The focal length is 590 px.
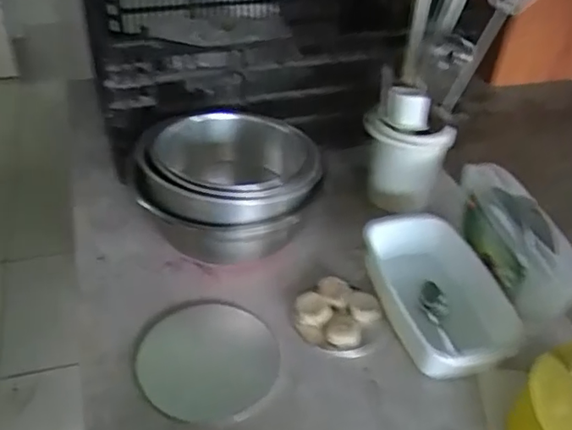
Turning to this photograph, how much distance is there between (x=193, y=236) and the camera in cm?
72.2

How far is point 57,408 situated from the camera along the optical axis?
1.406m

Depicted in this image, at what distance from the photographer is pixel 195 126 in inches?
32.77

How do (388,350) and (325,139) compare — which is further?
(325,139)

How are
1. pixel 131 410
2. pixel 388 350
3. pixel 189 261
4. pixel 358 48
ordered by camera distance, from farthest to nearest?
pixel 358 48
pixel 189 261
pixel 388 350
pixel 131 410

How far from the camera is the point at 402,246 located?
0.813 meters

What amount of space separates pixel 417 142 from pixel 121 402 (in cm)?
50.7

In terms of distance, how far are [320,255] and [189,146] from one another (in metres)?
0.243

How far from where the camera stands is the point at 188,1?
1171mm

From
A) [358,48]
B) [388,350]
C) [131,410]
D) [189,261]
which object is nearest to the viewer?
[131,410]

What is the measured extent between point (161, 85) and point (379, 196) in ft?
1.188

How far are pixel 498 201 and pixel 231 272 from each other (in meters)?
0.357

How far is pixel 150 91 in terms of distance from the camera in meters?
0.839

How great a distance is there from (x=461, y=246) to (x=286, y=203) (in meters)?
0.273

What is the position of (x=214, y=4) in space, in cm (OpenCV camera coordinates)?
(-14.4, -42.5, 119.7)

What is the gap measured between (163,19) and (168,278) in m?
0.625

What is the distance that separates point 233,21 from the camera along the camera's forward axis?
1.250 m

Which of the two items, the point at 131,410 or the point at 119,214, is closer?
the point at 131,410

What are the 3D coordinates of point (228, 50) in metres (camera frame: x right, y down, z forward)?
(-0.083, -0.238, 0.859)

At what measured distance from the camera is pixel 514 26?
2.529m

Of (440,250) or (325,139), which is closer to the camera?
(440,250)

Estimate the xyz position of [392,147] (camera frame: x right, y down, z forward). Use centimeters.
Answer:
(15.0, -9.5, 84.0)

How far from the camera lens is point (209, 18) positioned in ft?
3.912
